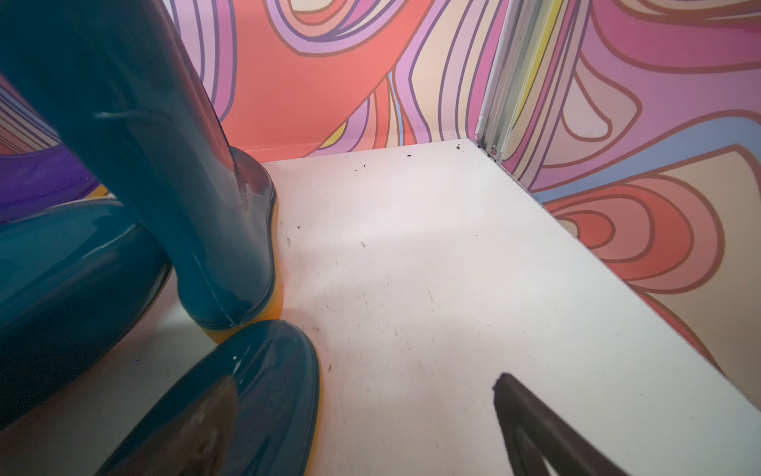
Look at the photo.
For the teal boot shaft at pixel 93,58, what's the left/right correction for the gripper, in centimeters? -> left: 8.5
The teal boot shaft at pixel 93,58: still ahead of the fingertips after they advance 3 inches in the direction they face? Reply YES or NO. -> NO
